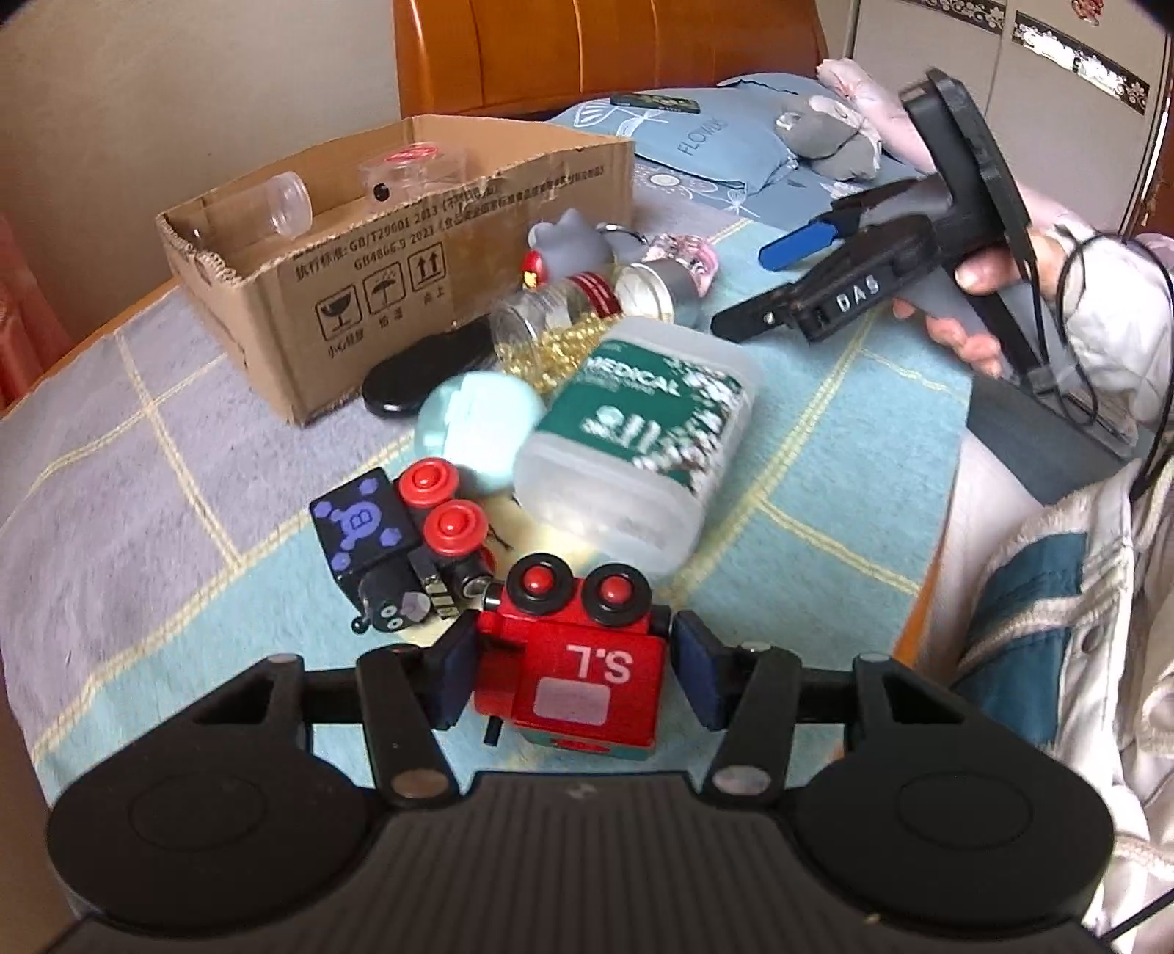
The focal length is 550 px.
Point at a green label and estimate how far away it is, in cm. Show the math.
Location: (658, 412)
Edge pixels: (573, 376), (725, 441)
Apparent size = √((725 − 573)² + (441 − 376)²) = 165 px
Real size ≈ 5.5 cm
Depth = focal length × real size ÷ apparent size = 550 × 5.5 ÷ 165 = 18.3 cm
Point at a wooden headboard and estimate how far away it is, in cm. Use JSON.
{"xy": [478, 57], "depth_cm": 70.6}
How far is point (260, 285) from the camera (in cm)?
16.9
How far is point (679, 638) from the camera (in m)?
0.131
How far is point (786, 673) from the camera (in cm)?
8.8
